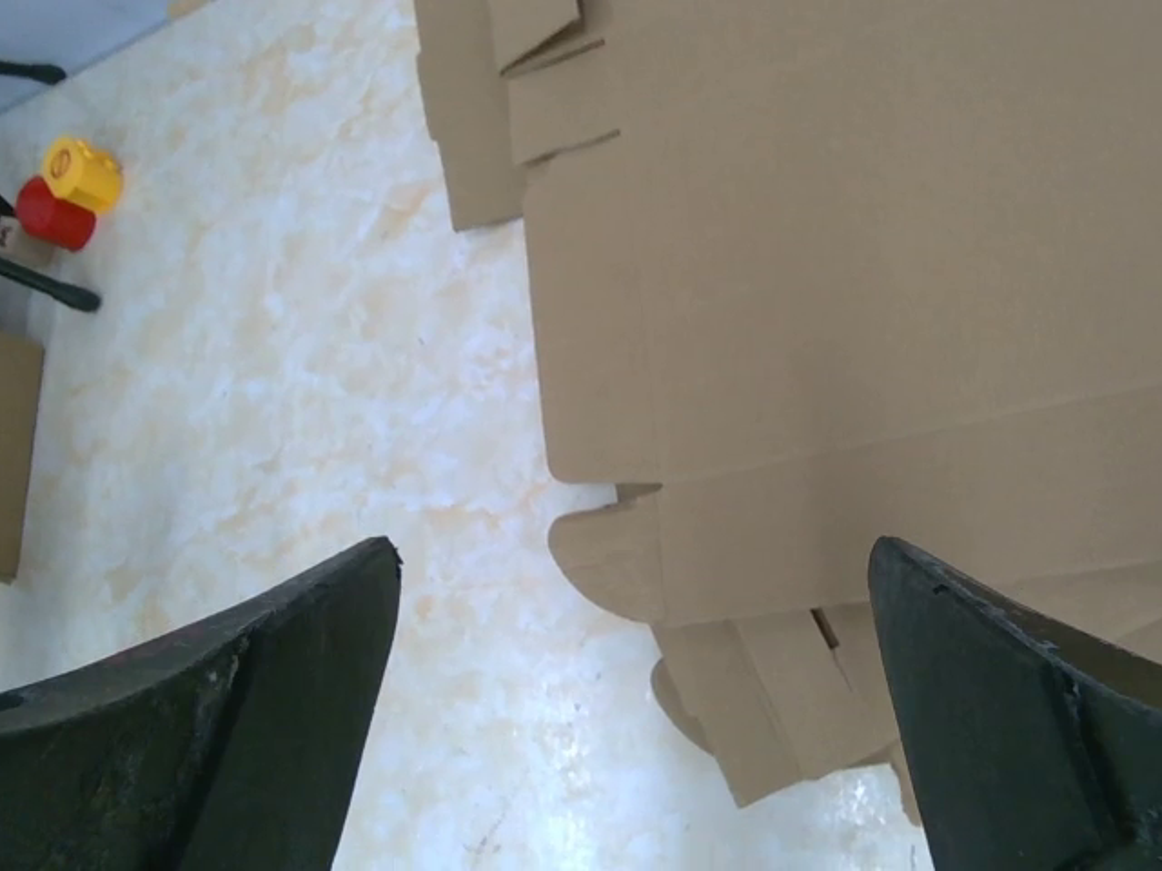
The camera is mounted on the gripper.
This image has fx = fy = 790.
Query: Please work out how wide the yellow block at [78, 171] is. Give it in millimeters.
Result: about 64 mm
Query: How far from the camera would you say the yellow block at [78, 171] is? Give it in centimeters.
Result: about 60.2 cm
